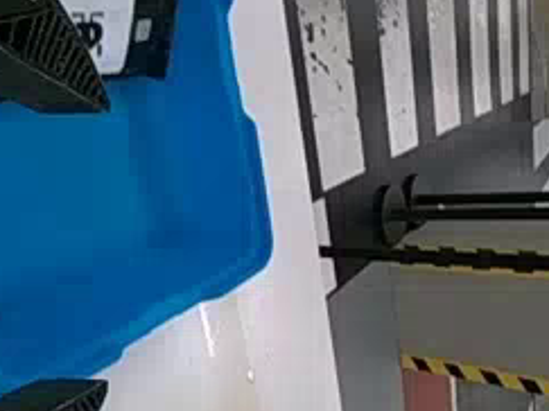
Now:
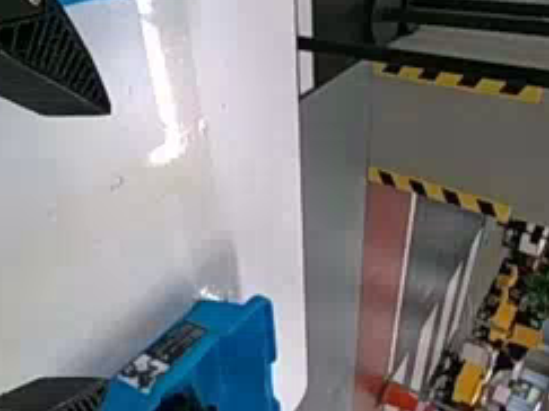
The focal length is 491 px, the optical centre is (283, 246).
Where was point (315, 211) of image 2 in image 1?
[353, 407]
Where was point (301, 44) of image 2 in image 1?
[322, 252]
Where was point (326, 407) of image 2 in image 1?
out of view
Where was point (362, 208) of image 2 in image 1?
[401, 398]
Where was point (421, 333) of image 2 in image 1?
out of view
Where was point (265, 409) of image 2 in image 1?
out of view
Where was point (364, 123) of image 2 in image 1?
[390, 313]
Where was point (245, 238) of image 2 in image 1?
out of view
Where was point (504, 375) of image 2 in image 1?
out of view
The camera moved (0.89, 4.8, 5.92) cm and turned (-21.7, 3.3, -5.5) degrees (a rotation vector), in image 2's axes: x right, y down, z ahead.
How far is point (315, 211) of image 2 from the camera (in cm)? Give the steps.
Same point in image 1: (353, 407)
Lens distortion: small
With the camera's turn undone = (353, 407) rotated by (21.7, -3.3, 5.5) degrees = (315, 220)
Shift in y = 220 - 211 = 9 px, too small to triangulate
Depth ≈ 244.6 cm
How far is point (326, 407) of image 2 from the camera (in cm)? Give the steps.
Same point in image 1: out of view, so can't triangulate
Depth ≈ 372.7 cm
